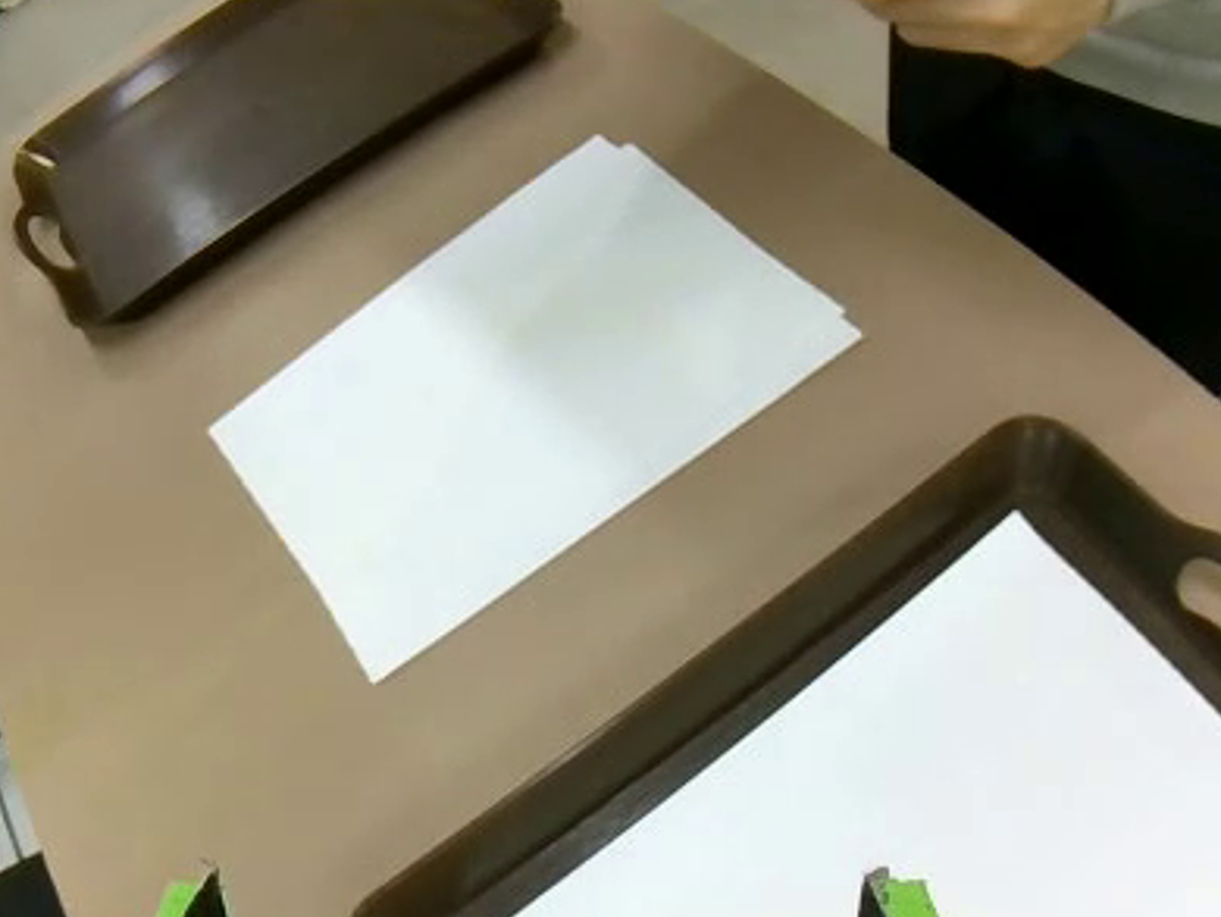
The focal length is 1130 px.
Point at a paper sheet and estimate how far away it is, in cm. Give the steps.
Position in the image: (602, 330)
Edges: (293, 547), (734, 233)
Span in pixels = √((734 - 293)² + (547 - 233)²) = 541 px
True span ≈ 29.2 cm
Distance = focal length · true span / span in pixels = 1130 · 29.2 / 541 = 61.0 cm
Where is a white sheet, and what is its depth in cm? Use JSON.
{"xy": [1006, 746], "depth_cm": 42.6}
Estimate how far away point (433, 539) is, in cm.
55.6
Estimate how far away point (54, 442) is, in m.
0.68
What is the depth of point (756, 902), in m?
0.43
